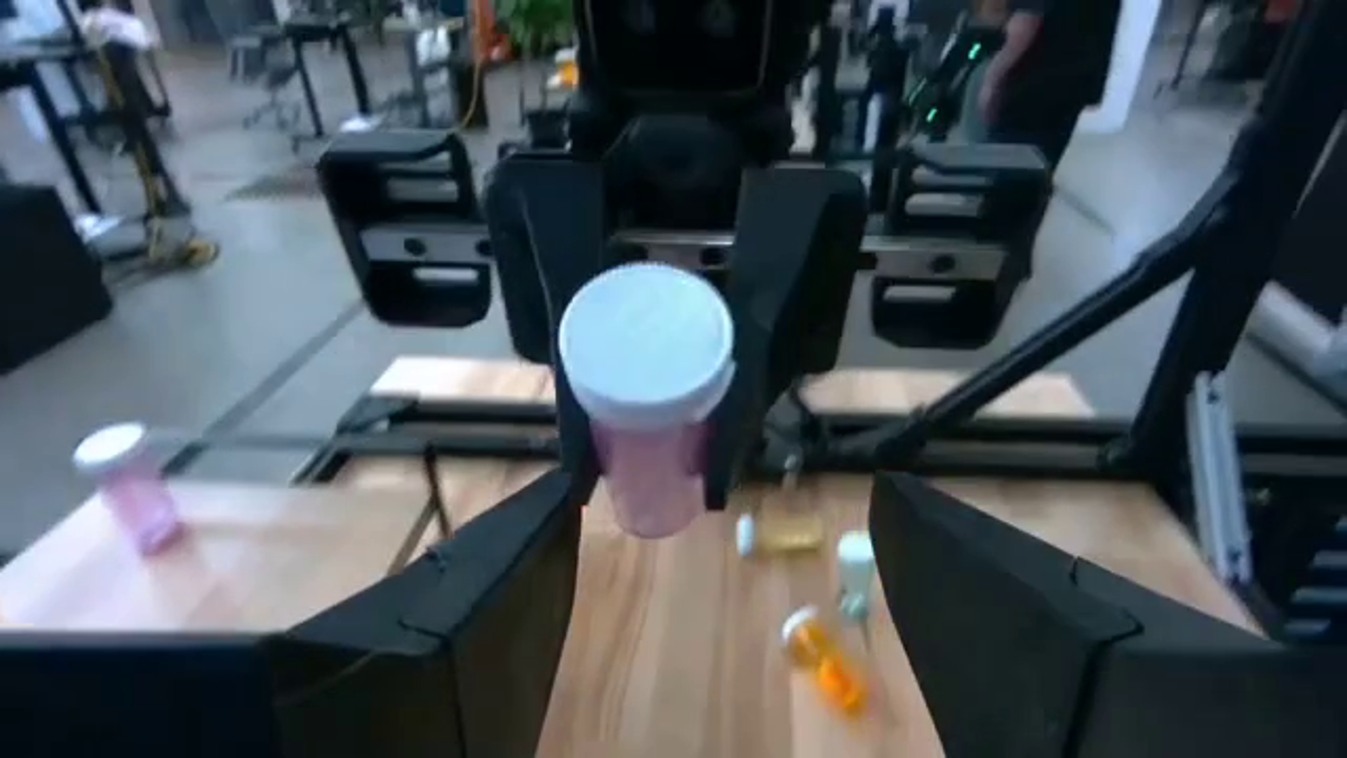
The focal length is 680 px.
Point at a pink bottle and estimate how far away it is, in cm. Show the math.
Position in the image: (647, 325)
Opposite edges: (590, 419), (734, 370)
Apparent size = sqrt((734 - 590)^2 + (419 - 370)^2) = 152 px
Physical size: about 2.3 cm
Depth = focal length * physical size / apparent size = 680 * 2.3 / 152 = 10.3 cm
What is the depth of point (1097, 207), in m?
3.606
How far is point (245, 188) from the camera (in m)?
4.420
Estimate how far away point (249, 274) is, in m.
3.248
